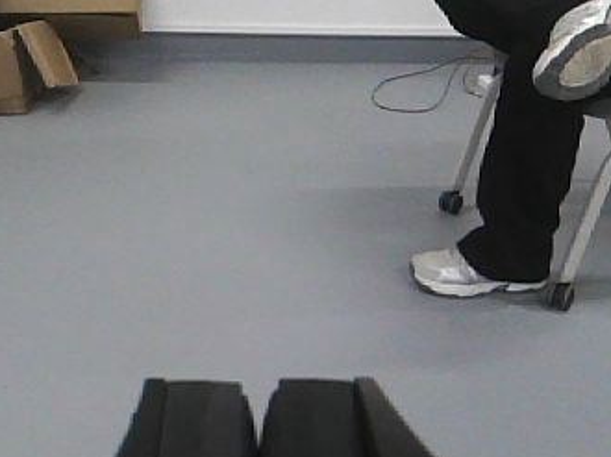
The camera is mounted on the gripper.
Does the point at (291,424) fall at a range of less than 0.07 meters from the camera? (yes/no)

no

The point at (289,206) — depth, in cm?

About 224.2 centimeters from the camera.

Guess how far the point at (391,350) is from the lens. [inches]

Maybe 67.8 inches.

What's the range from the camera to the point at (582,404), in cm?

That's 161.5 centimeters.

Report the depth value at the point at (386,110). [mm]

2878 millimeters or so.

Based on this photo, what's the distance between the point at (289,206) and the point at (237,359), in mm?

It comes to 646 millimeters.

